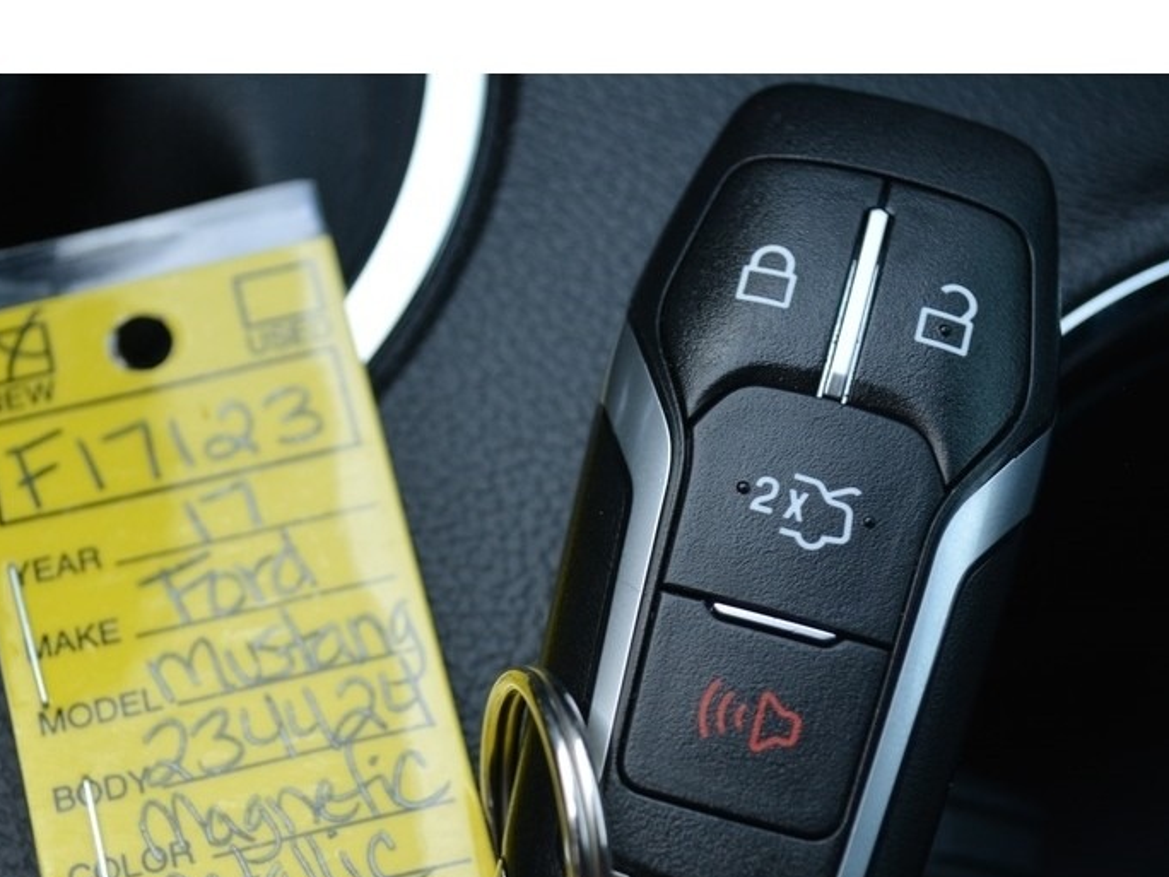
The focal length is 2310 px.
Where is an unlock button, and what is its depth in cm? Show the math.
Pixel: (947, 325)
Opposite edges: (947, 200), (947, 481)
Size in pixels = 481 − 200 = 281 px
Real size ≈ 2.2 cm
Distance from the camera = focal length × real size ÷ size in pixels = 2310 × 2.2 ÷ 281 = 18.1 cm
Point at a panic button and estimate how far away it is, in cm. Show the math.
Pixel: (749, 720)
Opposite edges: (641, 688), (862, 751)
Size in pixels = √((862 − 641)² + (751 − 688)²) = 230 px
Real size ≈ 1.7 cm
Distance from the camera = focal length × real size ÷ size in pixels = 2310 × 1.7 ÷ 230 = 17.1 cm
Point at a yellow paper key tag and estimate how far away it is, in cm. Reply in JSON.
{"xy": [219, 674], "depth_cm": 19.8}
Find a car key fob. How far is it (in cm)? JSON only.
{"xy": [792, 583], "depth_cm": 17.4}
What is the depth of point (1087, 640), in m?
0.24
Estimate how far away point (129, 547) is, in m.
0.20
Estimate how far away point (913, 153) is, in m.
0.19
